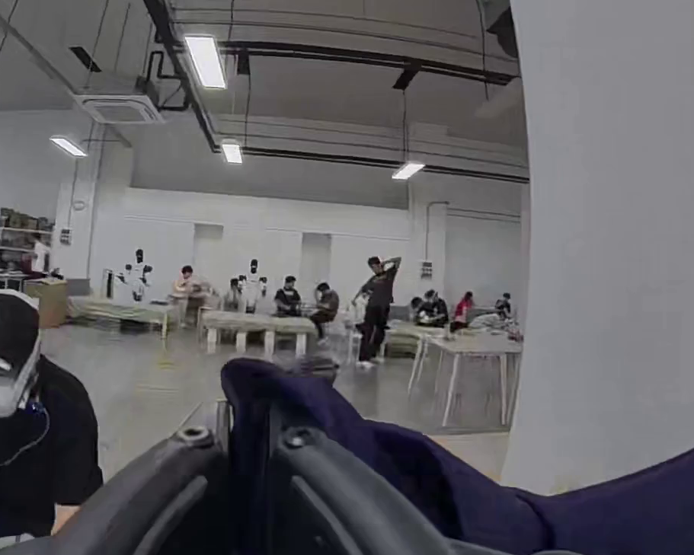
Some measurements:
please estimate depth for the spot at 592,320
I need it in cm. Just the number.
111.9
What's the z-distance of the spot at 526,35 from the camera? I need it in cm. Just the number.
139.3
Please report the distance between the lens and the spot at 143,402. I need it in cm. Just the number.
369.7
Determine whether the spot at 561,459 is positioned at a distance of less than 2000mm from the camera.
Yes
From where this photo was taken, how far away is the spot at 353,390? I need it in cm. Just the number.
533.2
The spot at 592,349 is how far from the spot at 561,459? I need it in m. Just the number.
0.337
